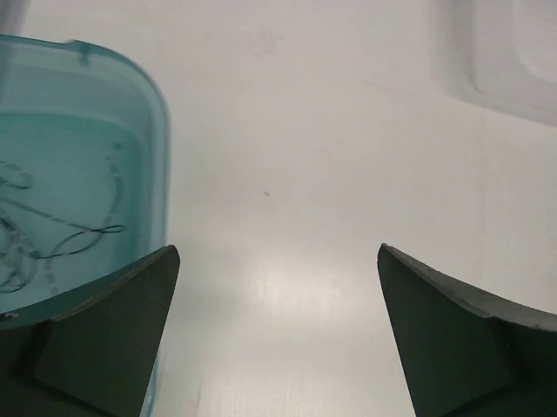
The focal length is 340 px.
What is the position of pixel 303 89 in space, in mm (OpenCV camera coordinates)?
(44, -168, 435)

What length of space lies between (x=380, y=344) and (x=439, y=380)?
1.118 feet

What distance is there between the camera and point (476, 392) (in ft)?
0.241

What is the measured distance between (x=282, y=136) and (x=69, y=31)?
0.895 feet

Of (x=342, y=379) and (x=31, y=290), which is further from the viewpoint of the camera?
(x=342, y=379)

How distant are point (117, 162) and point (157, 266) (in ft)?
0.953

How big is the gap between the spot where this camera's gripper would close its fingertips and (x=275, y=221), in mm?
252

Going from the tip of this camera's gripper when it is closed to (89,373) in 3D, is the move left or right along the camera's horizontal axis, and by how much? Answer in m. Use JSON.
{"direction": "left", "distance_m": 0.042}

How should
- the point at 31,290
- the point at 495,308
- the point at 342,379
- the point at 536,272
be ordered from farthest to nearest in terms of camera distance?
the point at 536,272
the point at 342,379
the point at 31,290
the point at 495,308

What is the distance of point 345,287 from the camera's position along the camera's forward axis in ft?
1.328

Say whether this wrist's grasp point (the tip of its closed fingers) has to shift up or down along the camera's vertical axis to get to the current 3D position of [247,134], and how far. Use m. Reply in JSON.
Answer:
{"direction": "up", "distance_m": 0.119}

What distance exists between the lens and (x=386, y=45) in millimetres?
472

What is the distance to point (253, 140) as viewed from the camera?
41.1 centimetres

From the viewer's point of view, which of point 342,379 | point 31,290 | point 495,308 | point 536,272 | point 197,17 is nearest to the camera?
point 495,308

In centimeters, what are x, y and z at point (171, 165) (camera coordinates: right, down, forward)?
(-11.1, -6.1, 38.8)

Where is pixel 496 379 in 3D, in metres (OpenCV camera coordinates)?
(0.046, 0.032, 0.066)

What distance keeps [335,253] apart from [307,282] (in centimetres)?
5.0

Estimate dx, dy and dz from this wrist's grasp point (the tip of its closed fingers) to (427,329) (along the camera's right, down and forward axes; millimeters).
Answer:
(49, 16, -51)

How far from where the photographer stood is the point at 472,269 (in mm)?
441

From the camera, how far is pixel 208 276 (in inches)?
14.91

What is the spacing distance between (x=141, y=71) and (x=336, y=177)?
9.68 inches

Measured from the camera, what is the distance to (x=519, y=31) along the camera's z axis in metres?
0.385

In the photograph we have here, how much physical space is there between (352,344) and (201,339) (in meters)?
0.175

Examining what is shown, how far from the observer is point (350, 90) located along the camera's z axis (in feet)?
1.471

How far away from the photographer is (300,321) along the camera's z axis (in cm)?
39.0

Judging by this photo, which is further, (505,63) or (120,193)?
(505,63)

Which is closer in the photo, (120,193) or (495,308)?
(495,308)
